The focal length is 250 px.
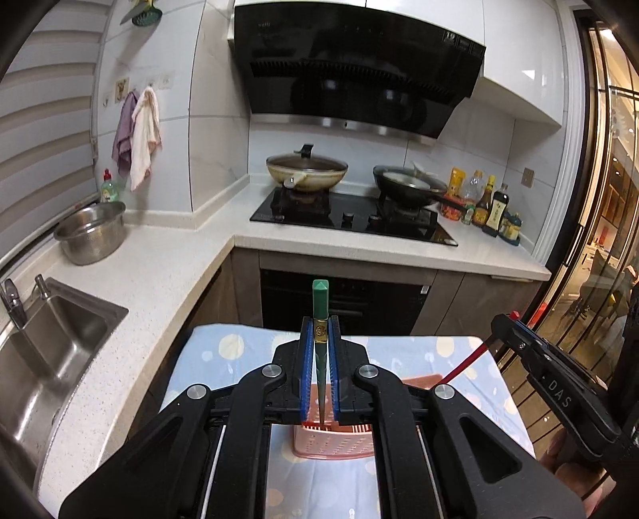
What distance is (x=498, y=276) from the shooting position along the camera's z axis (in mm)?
743

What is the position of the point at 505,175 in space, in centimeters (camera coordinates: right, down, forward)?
(107.5, -48.3, 106.5)

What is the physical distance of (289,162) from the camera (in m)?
0.839

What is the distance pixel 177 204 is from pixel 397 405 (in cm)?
79.3

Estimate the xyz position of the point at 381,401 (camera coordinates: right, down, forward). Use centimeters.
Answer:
(1.8, 4.2, 6.3)

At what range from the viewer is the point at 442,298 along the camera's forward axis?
0.816 m

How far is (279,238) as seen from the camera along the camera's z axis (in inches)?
27.72

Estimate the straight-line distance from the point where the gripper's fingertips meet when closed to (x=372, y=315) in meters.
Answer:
0.781

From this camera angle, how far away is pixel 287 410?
2.58 inches

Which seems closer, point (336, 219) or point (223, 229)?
point (223, 229)

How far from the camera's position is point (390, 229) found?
2.745 ft

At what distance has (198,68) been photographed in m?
0.477

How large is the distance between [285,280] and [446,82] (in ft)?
3.033

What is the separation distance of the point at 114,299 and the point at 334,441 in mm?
511

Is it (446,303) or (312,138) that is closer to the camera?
(446,303)

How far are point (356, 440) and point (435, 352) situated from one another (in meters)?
0.320

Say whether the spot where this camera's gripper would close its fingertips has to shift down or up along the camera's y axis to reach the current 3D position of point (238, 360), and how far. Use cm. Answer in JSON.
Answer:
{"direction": "down", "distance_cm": 15.0}

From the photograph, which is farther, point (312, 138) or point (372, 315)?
point (312, 138)

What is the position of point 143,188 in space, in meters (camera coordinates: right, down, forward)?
(-0.581, -0.232, 0.632)

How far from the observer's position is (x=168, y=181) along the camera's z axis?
62.5 centimetres

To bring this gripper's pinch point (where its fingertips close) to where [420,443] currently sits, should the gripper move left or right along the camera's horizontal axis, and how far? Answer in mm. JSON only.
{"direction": "right", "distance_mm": 26}

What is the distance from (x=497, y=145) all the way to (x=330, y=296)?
1.229 meters

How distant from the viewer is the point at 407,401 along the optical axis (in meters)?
0.061

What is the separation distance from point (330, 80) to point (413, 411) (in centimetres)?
105.4

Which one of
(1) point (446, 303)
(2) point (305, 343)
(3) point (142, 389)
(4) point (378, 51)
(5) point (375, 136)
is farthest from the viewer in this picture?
(5) point (375, 136)

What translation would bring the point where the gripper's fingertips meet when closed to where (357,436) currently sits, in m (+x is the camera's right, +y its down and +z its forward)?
(0.038, 0.148, 0.073)

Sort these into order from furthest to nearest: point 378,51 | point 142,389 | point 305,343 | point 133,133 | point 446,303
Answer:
point 446,303 > point 378,51 > point 133,133 > point 142,389 > point 305,343
